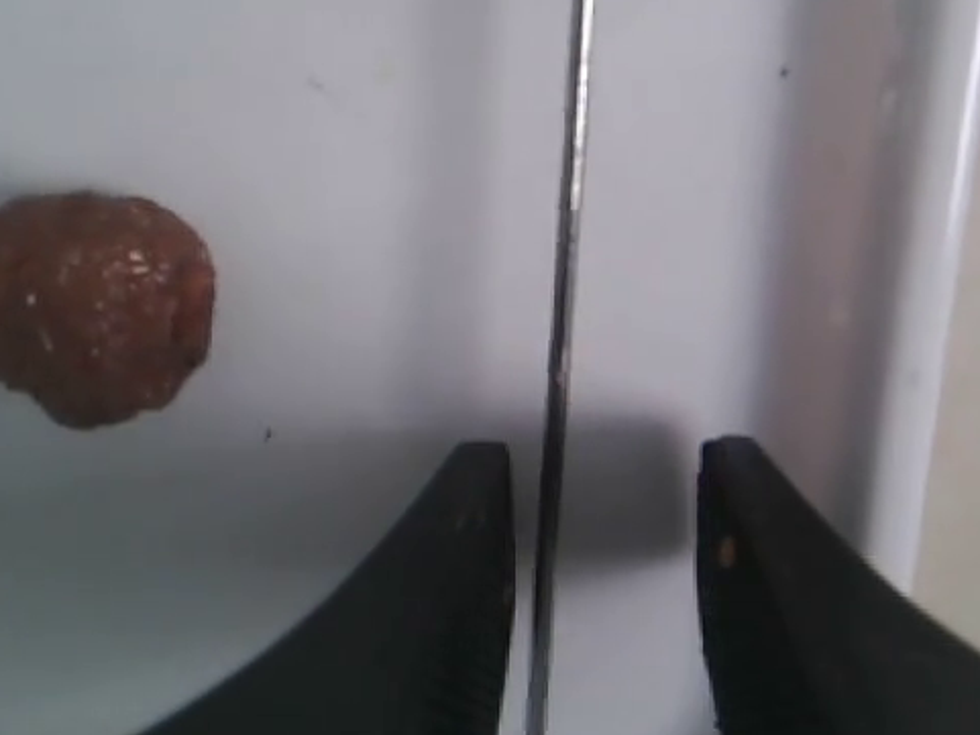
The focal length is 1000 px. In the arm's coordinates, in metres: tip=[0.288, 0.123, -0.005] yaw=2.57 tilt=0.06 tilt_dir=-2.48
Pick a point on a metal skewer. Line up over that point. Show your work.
Metal skewer: pixel (538, 626)
Spot straight below the gripper: (605, 492)
Offset right in the image: about -0.008 m
Offset up in the image: about -0.018 m
Image right, in the arm's axes = (cos(yaw), sin(yaw)) = (cos(2.57), sin(2.57)) = (-0.841, 0.541)
Image up, in the arm's axes = (-sin(yaw), cos(yaw)) = (-0.541, -0.841)
Move = offset right * image right + offset up * image up = -0.008 * (-0.841, 0.541) + (-0.018) * (-0.541, -0.841) = (0.016, 0.011) m
Goal = tip + move = (0.288, 0.123) + (0.016, 0.011) = (0.304, 0.134) m
Length of the move = sqrt(0.016^2 + 0.011^2) = 0.019 m
Lined up already (within 0.02 m)? 0.019 < 0.02, so yes
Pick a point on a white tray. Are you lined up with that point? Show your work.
White tray: pixel (265, 9)
Spot straight below the gripper: (605, 492)
Offset right in the image: about -0.040 m
Offset up in the image: about 0.058 m
Image right, in the arm's axes = (cos(yaw), sin(yaw)) = (cos(2.57), sin(2.57)) = (-0.841, 0.541)
Image up, in the arm's axes = (-sin(yaw), cos(yaw)) = (-0.541, -0.841)
Move = offset right * image right + offset up * image up = -0.040 * (-0.841, 0.541) + 0.058 * (-0.541, -0.841) = (0.002, -0.070) m
Goal = tip + move = (0.288, 0.123) + (0.002, -0.070) = (0.290, 0.053) m
Length of the move = sqrt(0.002^2 + (-0.070)^2) = 0.070 m
Lined up (within 0.02 m)? 0.070 >= 0.02, so no
